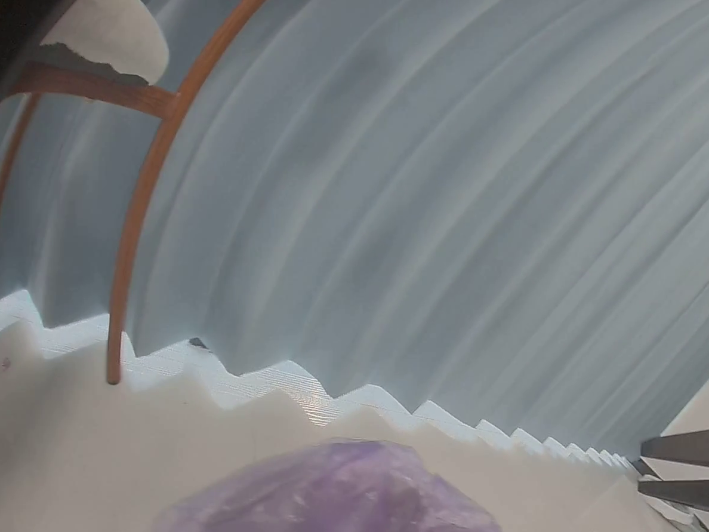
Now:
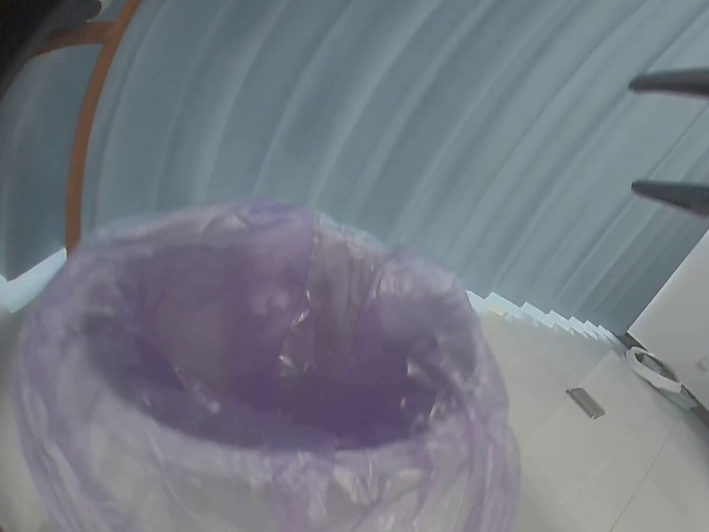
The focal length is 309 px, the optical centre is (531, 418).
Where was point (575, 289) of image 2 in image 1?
[596, 424]
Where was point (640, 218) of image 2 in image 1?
[660, 364]
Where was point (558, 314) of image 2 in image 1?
[577, 446]
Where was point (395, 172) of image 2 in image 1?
[443, 318]
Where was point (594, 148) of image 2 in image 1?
[626, 301]
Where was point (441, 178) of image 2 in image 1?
[485, 328]
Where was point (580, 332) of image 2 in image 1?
[596, 460]
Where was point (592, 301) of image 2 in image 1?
[611, 433]
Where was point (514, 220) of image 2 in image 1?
[546, 367]
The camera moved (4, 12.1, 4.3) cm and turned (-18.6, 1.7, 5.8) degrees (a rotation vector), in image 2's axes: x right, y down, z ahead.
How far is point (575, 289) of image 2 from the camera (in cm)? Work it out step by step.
Match in image 1: (596, 424)
Lens distortion: too large to triangulate
Depth ≈ 132.3 cm
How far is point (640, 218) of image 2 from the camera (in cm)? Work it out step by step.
Match in image 1: (660, 364)
Lens distortion: too large to triangulate
Depth ≈ 118.5 cm
